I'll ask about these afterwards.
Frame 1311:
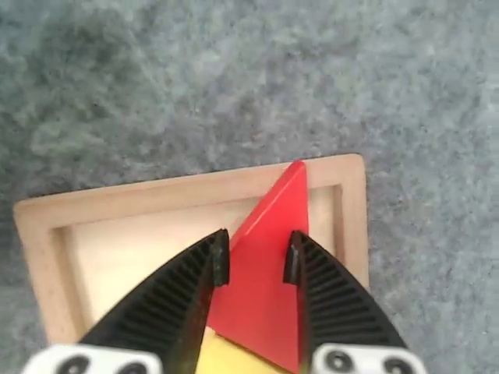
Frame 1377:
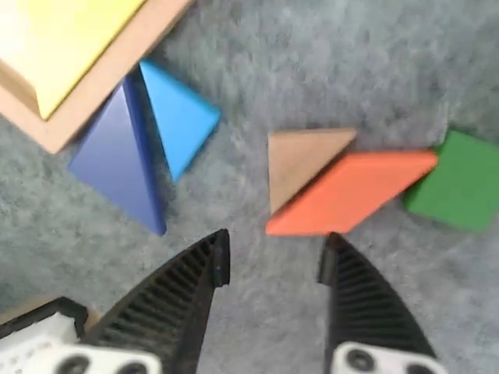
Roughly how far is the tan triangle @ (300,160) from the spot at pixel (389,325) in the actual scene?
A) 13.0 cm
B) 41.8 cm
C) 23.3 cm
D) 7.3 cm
D

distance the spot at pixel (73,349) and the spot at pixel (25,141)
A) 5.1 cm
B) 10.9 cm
B

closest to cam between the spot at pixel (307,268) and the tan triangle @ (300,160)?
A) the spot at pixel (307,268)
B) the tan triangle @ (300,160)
B

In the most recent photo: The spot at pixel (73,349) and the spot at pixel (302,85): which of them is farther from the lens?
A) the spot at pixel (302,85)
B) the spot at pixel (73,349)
A

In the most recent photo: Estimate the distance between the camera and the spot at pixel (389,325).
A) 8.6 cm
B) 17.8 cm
A

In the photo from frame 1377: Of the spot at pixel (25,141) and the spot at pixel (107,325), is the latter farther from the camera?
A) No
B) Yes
A

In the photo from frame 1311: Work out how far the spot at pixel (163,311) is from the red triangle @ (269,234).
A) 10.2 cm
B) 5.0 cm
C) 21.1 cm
B

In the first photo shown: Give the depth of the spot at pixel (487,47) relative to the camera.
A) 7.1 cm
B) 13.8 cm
B

